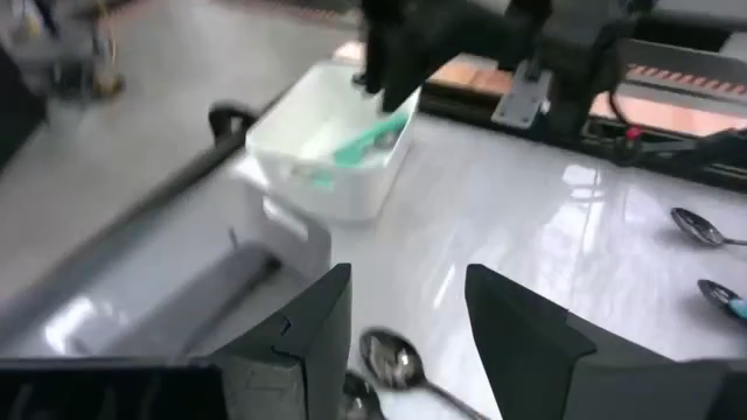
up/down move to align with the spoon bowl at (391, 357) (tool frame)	0.14 metres down.
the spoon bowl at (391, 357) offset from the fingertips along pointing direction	0.13 metres.
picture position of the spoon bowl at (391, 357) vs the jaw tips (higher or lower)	Lower.
